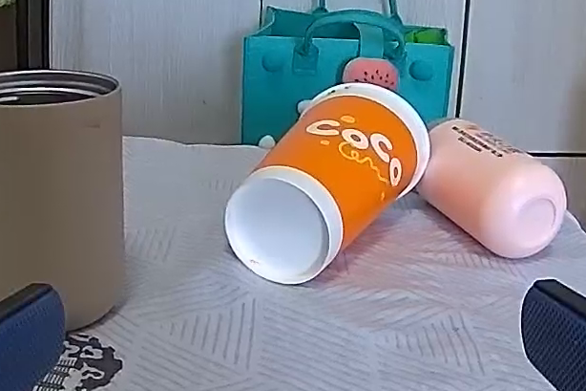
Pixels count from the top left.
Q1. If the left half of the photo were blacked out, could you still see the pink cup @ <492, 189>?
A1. yes

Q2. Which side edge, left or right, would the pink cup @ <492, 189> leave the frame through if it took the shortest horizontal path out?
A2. right

